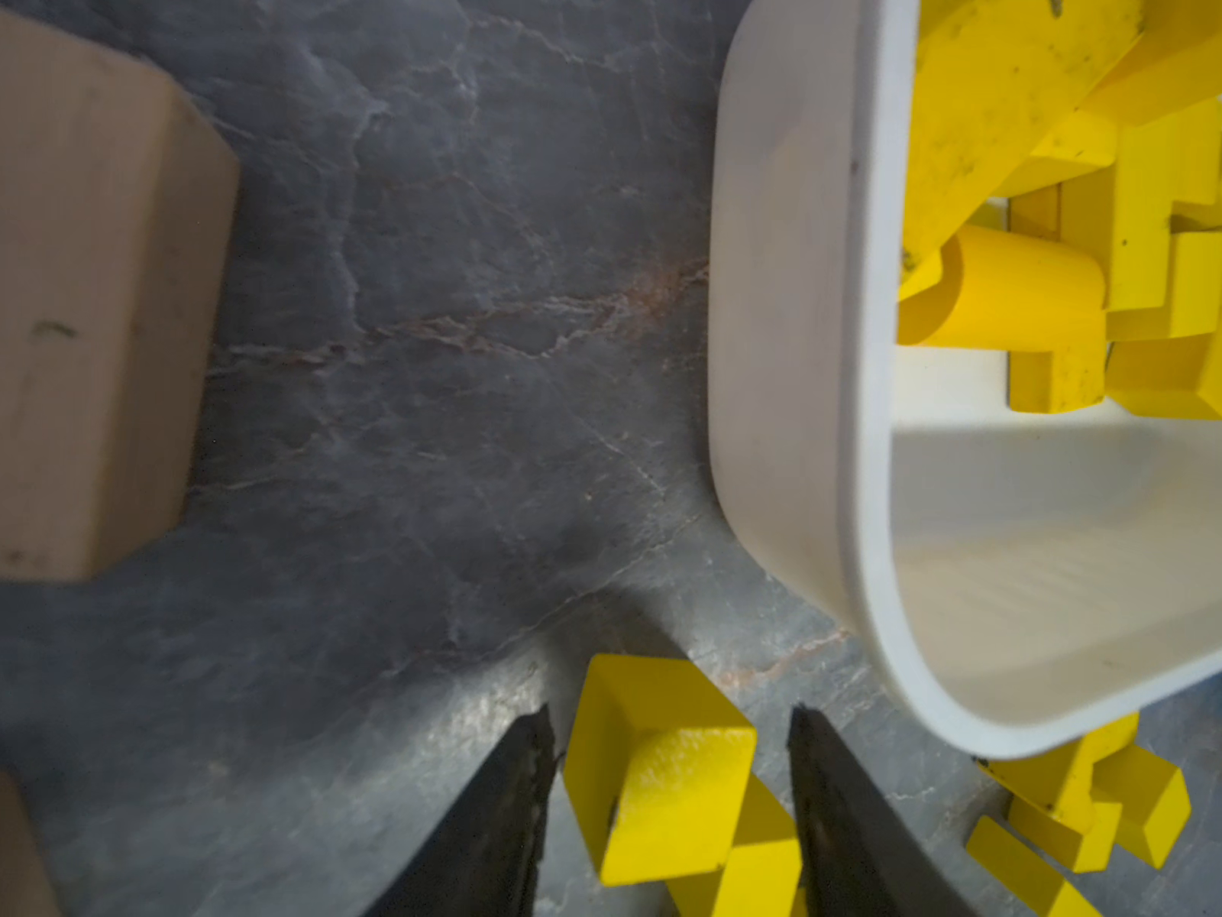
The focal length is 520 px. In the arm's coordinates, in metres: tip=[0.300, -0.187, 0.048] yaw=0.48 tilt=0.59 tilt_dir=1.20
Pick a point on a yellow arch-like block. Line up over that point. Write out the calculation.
Yellow arch-like block: pixel (666, 785)
Going straight down, the gripper lands at: (643, 722)
Gap right in the picture ≈ 0.004 m
Gap up in the picture ≈ -0.012 m
Picture right, in the arm's axes = (cos(yaw), sin(yaw)) = (cos(0.48), sin(0.48)) = (0.887, 0.462)
Picture up, in the arm's axes = (-sin(yaw), cos(yaw)) = (-0.462, 0.887)
Move = gap right × picture right + gap up × picture up = 0.004 × (0.887, 0.462) + (-0.012) × (-0.462, 0.887) = (0.009, -0.009) m
Target = tip + move = (0.300, -0.187) + (0.009, -0.009) = (0.309, -0.196) m
Length of the move = √(0.009² + (-0.009)²) = 0.013 m
Lined up to begin with (within 0.02 m)? 0.013 < 0.02, so yes
